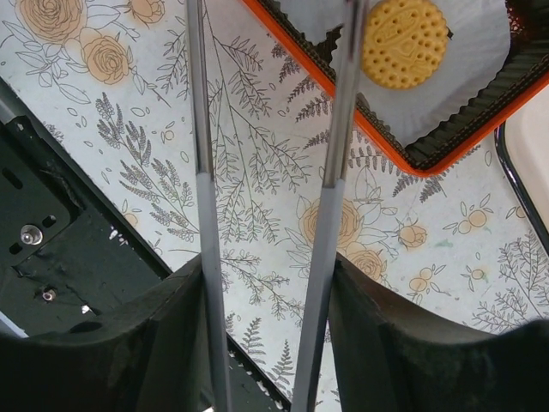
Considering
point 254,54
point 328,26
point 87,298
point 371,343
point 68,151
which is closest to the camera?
point 371,343

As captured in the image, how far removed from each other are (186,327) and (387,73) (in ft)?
0.572

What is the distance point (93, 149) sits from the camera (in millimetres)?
241

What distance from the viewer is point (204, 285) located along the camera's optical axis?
0.122 m

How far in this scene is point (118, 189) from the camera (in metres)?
0.249

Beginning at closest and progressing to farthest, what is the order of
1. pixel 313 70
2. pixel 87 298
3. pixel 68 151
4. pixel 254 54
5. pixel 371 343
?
pixel 371 343 → pixel 313 70 → pixel 254 54 → pixel 68 151 → pixel 87 298

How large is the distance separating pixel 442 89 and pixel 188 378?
0.204 m

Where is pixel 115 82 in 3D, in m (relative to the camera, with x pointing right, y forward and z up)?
(-0.098, 0.227, 0.076)

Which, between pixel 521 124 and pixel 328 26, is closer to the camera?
pixel 328 26

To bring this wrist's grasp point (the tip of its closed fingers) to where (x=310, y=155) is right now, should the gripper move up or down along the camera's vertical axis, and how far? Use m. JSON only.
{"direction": "up", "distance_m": 0.052}

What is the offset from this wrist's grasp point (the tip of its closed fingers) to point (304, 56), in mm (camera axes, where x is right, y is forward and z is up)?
(15, 19, 88)

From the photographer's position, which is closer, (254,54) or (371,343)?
(371,343)

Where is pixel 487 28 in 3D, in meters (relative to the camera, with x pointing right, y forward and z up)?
(0.117, 0.204, 0.098)

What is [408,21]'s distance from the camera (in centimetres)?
19.9

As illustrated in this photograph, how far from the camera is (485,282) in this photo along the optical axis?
0.871ft

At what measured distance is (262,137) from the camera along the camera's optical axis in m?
0.236

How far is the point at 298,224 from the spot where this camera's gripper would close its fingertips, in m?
0.107

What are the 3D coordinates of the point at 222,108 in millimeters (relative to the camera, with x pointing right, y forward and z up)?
(-32, 231, 60)

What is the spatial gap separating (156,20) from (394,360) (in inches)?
8.73

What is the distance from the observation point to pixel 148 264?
0.873 feet

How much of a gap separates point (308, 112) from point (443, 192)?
0.104 meters

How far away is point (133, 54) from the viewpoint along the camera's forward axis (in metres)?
0.221

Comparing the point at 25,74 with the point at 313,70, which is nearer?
the point at 313,70

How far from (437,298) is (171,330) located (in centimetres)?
23.8

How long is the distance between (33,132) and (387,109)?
8.87 inches

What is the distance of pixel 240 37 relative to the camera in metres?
0.217

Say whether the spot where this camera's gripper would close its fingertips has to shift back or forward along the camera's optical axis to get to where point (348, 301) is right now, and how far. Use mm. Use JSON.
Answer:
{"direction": "back", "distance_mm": 49}
